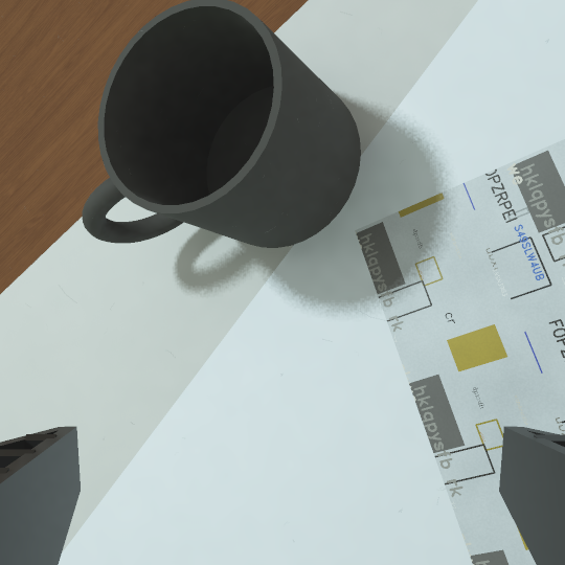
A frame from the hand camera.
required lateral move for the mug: left
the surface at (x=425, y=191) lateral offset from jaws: right 0.065 m
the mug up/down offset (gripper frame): up 0.074 m
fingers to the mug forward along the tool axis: 0.190 m
